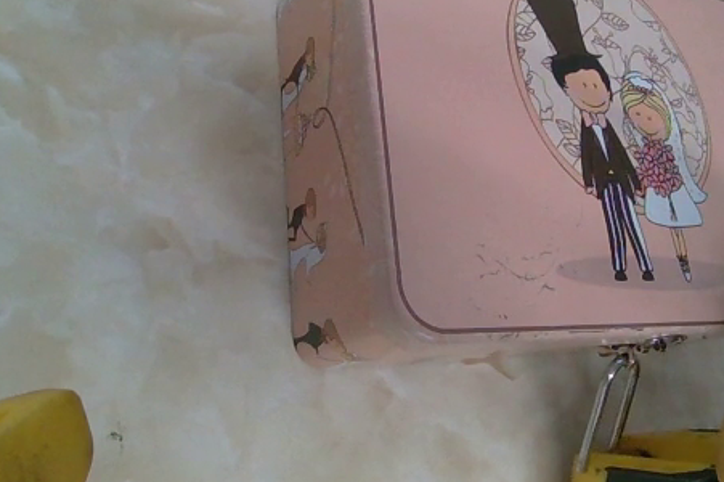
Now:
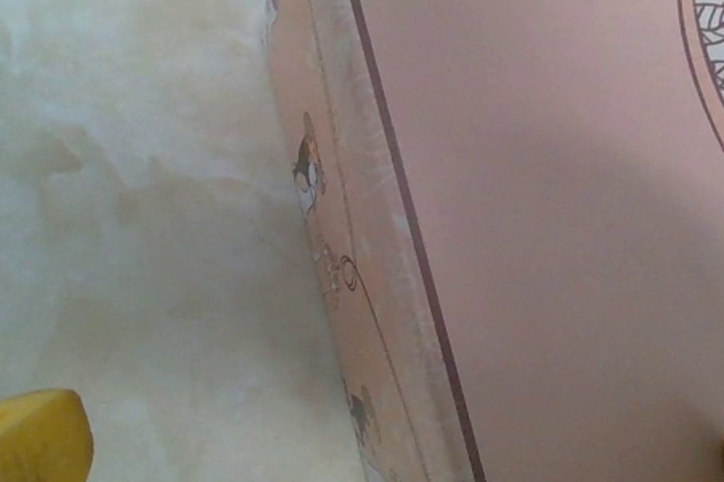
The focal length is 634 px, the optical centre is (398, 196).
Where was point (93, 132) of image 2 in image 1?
[176, 222]
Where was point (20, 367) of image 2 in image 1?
[133, 383]
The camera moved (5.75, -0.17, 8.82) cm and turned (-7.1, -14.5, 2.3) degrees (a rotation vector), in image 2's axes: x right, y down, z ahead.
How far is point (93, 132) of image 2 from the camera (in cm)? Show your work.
Same point in image 1: (176, 222)
Lens distortion: small
Corrected for the turn = (176, 222) rotated by (7.1, 14.5, -2.3) degrees = (344, 149)
Shift in x = 344 − 93 = 251 px
Pixels from centre = 344 − 398 = -54 px
Depth = (focal length × move right − pixels from centre × move ahead) / shift = (634 × 5.75 − (-54) × 8.82) / 251 = (3645.5 − (-476.28)) / 251 = 4121.78 / 251 = 16.4 cm
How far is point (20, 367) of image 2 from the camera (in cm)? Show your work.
Same point in image 1: (133, 383)
Lens distortion: small
Corrected for the turn = (133, 383) rotated by (7.1, 14.5, -2.3) degrees = (317, 297)
Shift in x = 317 − 20 = 297 px
Pixels from centre = 317 − 398 = -81 px
Depth = (focal length × move right − pixels from centre × move ahead) / shift = (634 × 5.75 − (-81) × 8.82) / 297 = (3645.5 − (-714.42)) / 297 = 4359.92 / 297 = 14.7 cm
